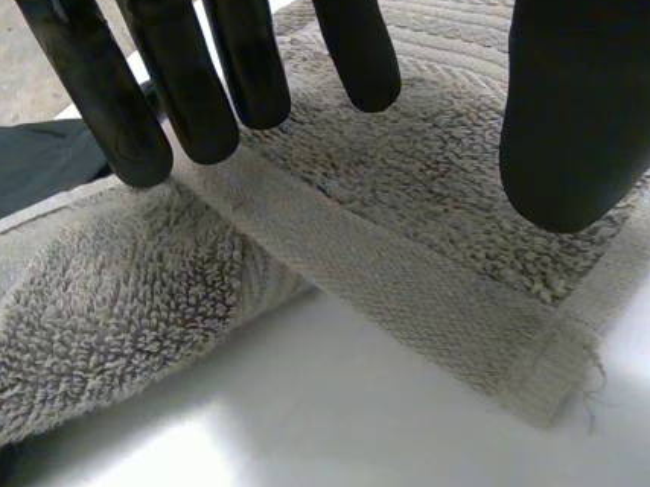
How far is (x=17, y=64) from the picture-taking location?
558mm

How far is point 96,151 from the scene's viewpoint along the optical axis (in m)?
0.266

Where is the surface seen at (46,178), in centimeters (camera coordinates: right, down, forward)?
(-12.0, -2.8, 25.2)

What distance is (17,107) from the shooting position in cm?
56.7

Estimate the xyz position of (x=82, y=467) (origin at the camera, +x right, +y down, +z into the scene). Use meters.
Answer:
(-0.060, 0.055, 0.150)

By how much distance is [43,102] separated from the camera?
0.578 metres

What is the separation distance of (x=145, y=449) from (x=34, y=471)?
0.034 m

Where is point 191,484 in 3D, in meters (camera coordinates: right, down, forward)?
(-0.029, 0.052, 0.133)

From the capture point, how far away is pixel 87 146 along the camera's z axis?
0.885 ft

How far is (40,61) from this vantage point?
22.36 inches

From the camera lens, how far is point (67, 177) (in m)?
0.253

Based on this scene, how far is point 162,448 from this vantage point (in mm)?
143

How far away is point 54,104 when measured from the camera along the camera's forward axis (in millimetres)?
585
